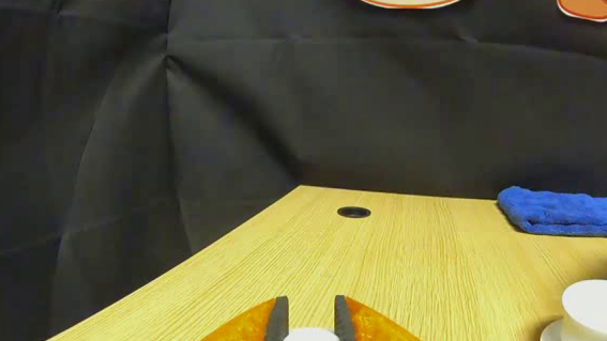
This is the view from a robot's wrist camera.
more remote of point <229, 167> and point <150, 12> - point <229, 167>
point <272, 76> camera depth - 66.2 cm
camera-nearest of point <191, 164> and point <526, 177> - point <526, 177>
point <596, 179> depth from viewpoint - 50.7 cm
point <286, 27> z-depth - 62.7 cm
